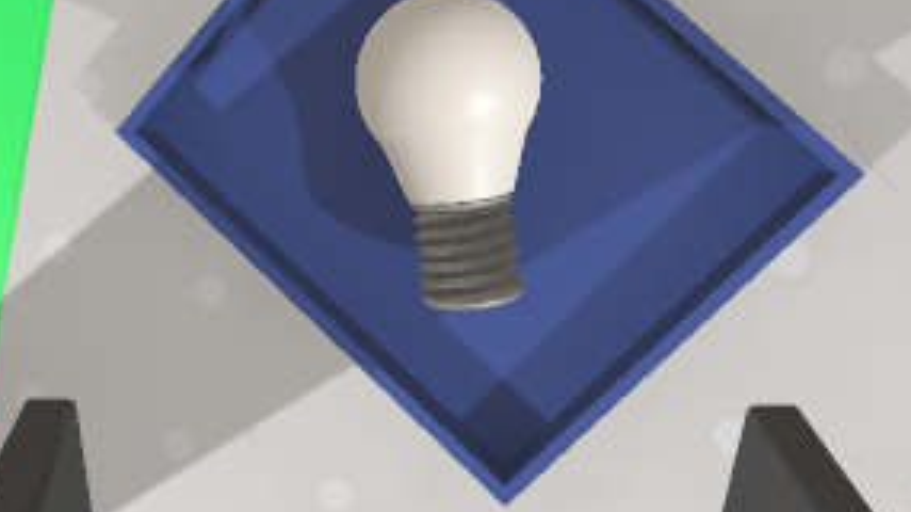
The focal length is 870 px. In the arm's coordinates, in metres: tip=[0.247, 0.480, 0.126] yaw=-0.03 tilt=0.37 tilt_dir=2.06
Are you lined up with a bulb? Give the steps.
Bulb: pixel (455, 132)
Where the gripper would land: (454, 288)
Gap right in the picture ~ 0.002 m
Gap up in the picture ~ 0.046 m
Picture right, in the arm's axes = (cos(yaw), sin(yaw)) = (cos(-0.03), sin(-0.03)) = (1.000, -0.030)
Picture up, in the arm's axes = (-sin(yaw), cos(yaw)) = (0.030, 1.000)
Move = gap right * picture right + gap up * picture up = 0.002 * (1.000, -0.030) + 0.046 * (0.030, 1.000) = (0.003, 0.046) m
New position = tip + move = (0.247, 0.480) + (0.003, 0.046) = (0.250, 0.526) m
Distance to move = sqrt(0.003**2 + 0.046**2) = 0.046 m
Lined up (within 0.02 m)? 0.046 >= 0.02, so no
